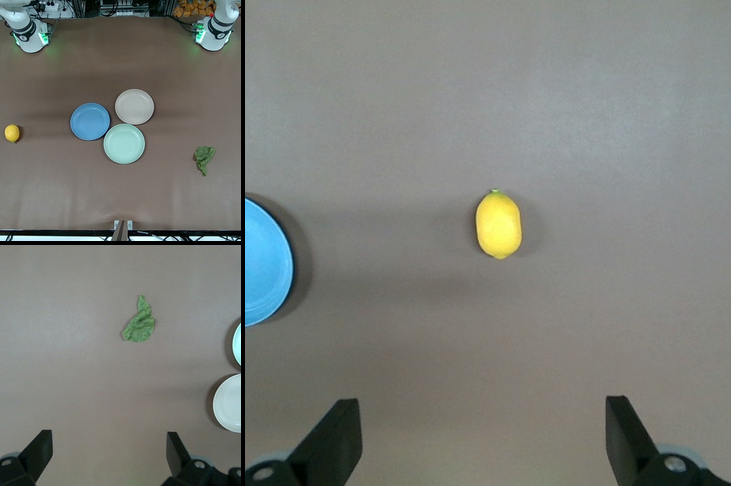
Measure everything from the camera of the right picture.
1. Which of the spot at pixel (701, 110) and the spot at pixel (595, 410) is at the greater distance from the camera?
The spot at pixel (595, 410)
2. Taking depth into account, what's the distance between the yellow lemon located at (499, 224) and the spot at pixel (669, 458)?
~44.3 cm
3. Report the point-to-point distance between the spot at pixel (515, 440) and the spot at pixel (704, 259).
~40.8 cm
